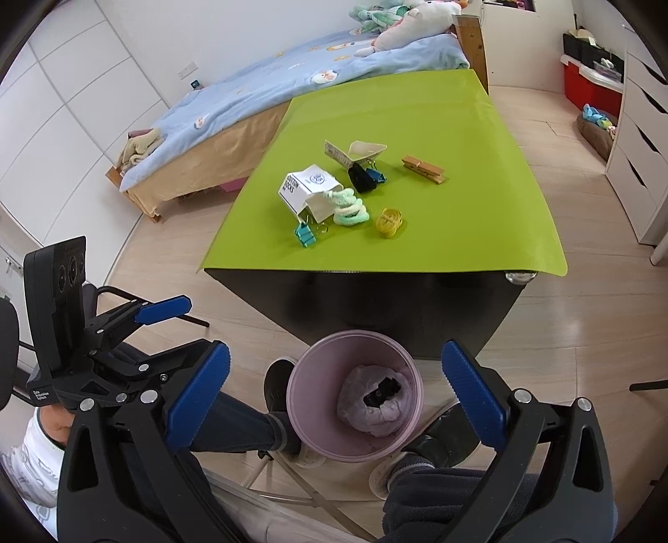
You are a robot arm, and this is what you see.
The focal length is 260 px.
- the spot at (292, 194) depth estimate: 281 mm
- the spot at (474, 70) depth estimate: 429 mm
- the black binder clip near (360, 178) depth estimate: 274 mm
- the spot at (186, 238) depth estimate: 1170 mm
- the spot at (350, 216) depth estimate: 264 mm
- the spot at (496, 157) depth estimate: 260 mm
- depth at the spot at (553, 291): 468 mm
